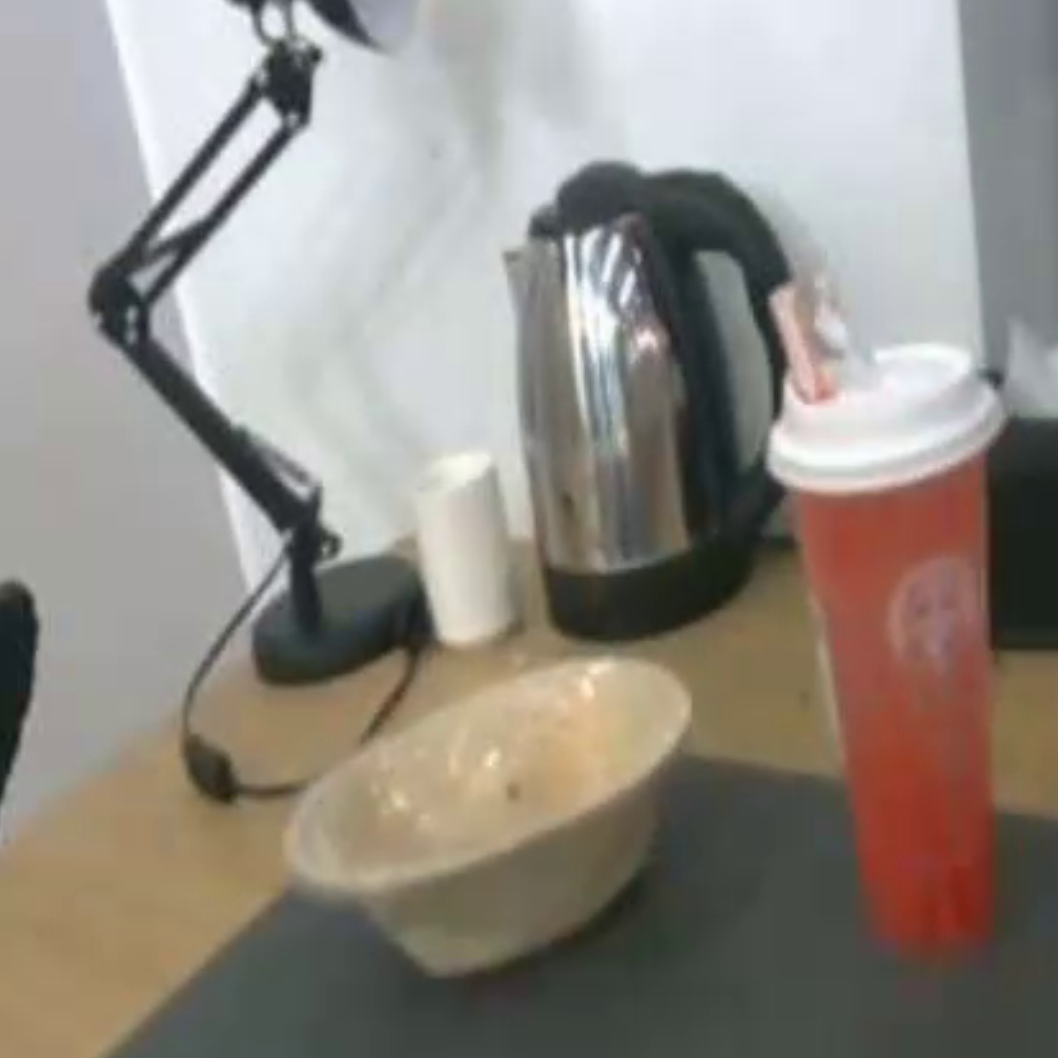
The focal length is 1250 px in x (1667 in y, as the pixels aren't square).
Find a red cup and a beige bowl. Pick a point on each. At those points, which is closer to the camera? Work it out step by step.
Red cup: pixel (885, 480), depth: about 47.4 cm
Beige bowl: pixel (562, 754), depth: about 69.0 cm
Comparison: 47.4 < 69.0
Answer: red cup
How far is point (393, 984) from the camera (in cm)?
63.3
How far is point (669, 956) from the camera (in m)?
0.594
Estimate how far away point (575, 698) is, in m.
0.692
